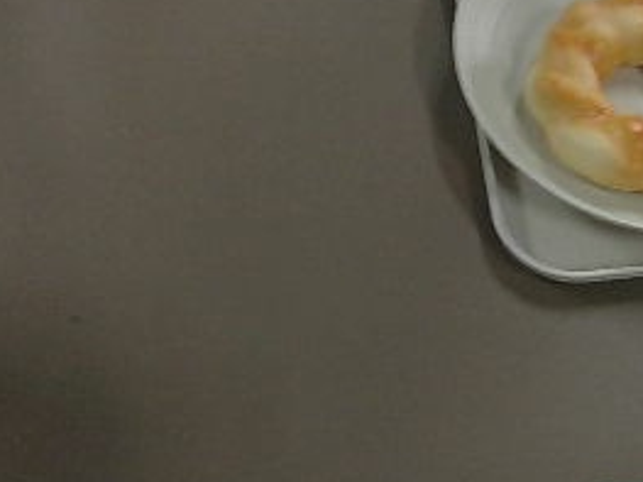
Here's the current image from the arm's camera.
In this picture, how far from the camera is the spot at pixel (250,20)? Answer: ~22.0 in.
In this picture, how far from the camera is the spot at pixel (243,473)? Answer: ~17.9 in.
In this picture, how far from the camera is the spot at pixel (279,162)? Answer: ~20.5 in.
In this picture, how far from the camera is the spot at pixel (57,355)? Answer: ~19.1 in.
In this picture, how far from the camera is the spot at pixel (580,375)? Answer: ~18.1 in.
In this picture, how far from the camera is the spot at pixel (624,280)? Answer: ~18.8 in.
